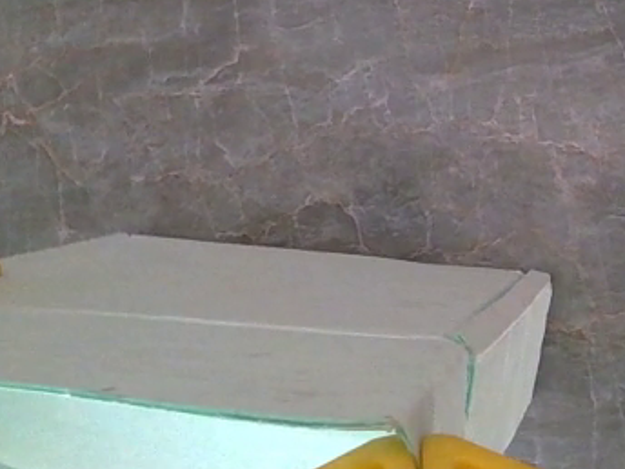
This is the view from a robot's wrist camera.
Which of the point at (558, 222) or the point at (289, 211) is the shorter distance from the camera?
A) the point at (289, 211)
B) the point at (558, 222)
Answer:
B) the point at (558, 222)
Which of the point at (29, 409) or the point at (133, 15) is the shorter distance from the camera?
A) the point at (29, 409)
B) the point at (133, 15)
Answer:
A) the point at (29, 409)
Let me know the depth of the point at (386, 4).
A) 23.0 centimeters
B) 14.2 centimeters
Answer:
A) 23.0 centimeters
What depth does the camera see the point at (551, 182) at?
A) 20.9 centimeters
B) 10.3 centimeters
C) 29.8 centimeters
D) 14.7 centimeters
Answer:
A) 20.9 centimeters
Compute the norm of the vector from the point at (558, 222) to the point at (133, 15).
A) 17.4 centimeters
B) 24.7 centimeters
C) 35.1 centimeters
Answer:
A) 17.4 centimeters
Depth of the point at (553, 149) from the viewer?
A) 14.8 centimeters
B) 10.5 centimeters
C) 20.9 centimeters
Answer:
C) 20.9 centimeters
